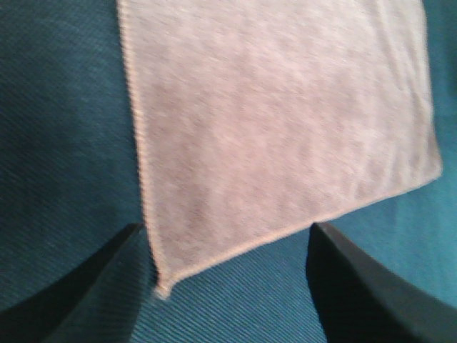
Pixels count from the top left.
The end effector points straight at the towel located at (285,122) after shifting 38 millimeters right and 14 millimeters up.
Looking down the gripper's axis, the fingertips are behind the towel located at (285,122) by 109 millimeters.
